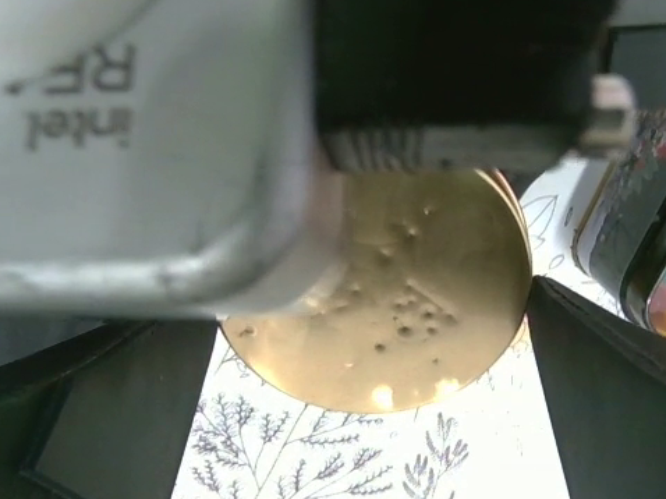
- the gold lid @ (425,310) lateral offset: right 14 mm
